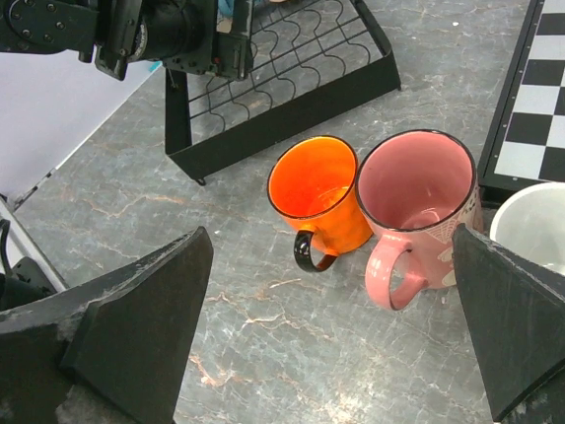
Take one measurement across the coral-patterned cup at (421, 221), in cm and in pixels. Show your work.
Physical size ≈ 12.5 cm
Endpoints: (413, 130), (427, 287)
Size in pixels = √((427 - 413)² + (287 - 130)²) = 158 px
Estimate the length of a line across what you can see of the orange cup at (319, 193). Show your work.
Physical size ≈ 11.4 cm
Endpoints: (297, 143), (345, 252)
Size in pixels = √((345 - 297)² + (252 - 143)²) = 119 px
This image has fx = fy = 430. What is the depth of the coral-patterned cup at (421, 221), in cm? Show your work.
Depth = focal length · physical size / size in pixels = 430 · 12.5 / 158 = 34.0 cm
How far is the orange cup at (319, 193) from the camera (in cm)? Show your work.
Depth = focal length · physical size / size in pixels = 430 · 11.4 / 119 = 41.2 cm
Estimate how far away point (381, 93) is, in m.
0.51
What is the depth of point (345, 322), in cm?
38.6
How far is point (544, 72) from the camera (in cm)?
41.4
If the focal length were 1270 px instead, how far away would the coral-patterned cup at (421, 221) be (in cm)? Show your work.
Depth = focal length · physical size / size in pixels = 1270 · 12.5 / 158 = 100.5 cm
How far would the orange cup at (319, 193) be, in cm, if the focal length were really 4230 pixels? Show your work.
Depth = focal length · physical size / size in pixels = 4230 · 11.4 / 119 = 405.2 cm
